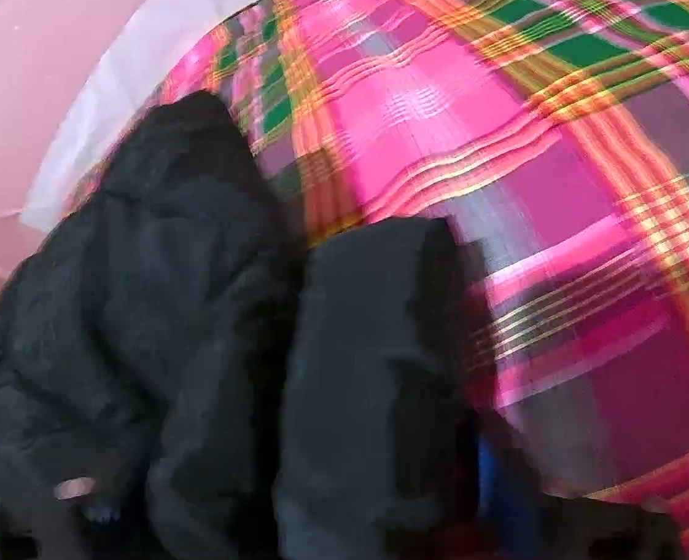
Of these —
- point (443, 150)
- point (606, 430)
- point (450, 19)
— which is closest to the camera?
point (606, 430)

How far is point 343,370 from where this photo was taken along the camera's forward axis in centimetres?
9.4

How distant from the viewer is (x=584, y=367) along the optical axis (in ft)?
0.297

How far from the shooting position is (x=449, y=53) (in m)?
0.190

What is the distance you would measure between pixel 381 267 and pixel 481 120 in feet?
0.311

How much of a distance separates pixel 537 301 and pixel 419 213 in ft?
0.201

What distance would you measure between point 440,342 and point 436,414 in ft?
0.066

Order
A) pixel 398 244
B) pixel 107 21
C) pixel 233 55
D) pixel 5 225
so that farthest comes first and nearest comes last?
pixel 5 225
pixel 107 21
pixel 233 55
pixel 398 244

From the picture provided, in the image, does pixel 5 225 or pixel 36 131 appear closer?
pixel 36 131

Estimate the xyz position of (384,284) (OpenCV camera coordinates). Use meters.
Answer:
(0.011, 0.001, 0.107)

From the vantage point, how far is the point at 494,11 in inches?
7.25

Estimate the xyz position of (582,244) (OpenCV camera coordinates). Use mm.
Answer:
(77, -13, 104)

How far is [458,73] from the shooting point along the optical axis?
176 mm

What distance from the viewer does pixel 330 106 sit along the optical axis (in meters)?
0.232

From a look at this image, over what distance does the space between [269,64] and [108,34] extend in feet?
1.659

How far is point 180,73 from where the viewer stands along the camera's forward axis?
583 millimetres

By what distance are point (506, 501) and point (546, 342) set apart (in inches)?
1.90

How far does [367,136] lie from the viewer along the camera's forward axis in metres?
0.194

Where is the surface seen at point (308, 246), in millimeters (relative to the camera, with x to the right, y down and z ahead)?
(-17, -16, 182)

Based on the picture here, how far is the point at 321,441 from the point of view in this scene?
8.4cm

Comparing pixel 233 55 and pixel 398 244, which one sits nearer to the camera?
pixel 398 244

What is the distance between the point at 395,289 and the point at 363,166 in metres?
0.100

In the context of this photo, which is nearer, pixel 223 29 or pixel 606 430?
pixel 606 430
